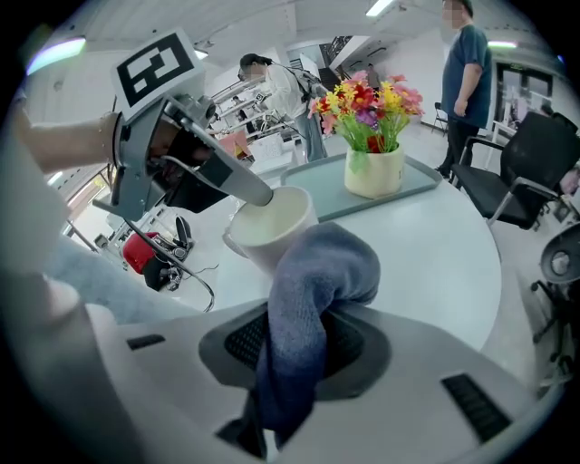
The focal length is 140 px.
### The mug near (x=271, y=225) — depth, in meters? Just the number.
0.144

### In terms of depth, which comes first from the camera: the spot at pixel (x=334, y=124) or the blue-grey cloth near (x=313, y=290)?
blue-grey cloth near (x=313, y=290)

### Estimate, in the real 3D scene, the distance from the mug near (x=271, y=225) to the blue-grey cloth near (x=313, y=290). Use meters. Just the number.
0.089

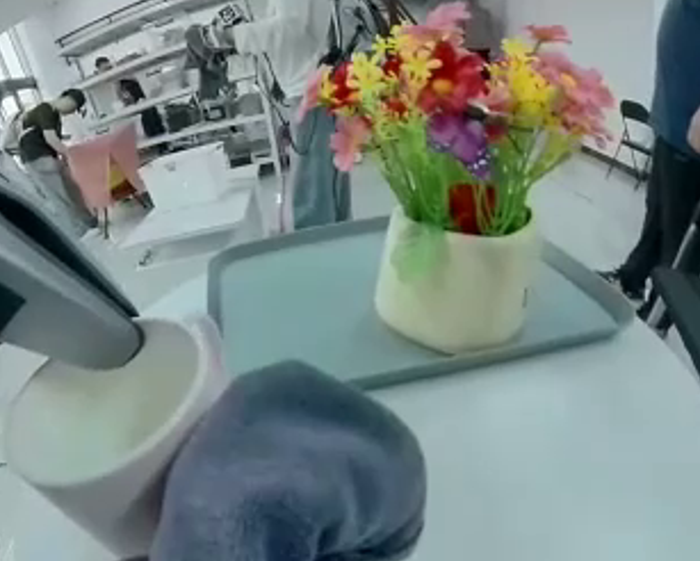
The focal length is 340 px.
### The spot at pixel (x=507, y=391) — depth, in meters? Just the number.
0.212

### In terms of depth, which comes first from the camera: the spot at pixel (x=393, y=343) or the spot at pixel (x=210, y=217)?
spot at pixel (x=393, y=343)

### Estimate, in the real 3D scene, the distance from the spot at pixel (x=103, y=420) to the spot at pixel (x=140, y=192). Use meters. Just the number.
3.061

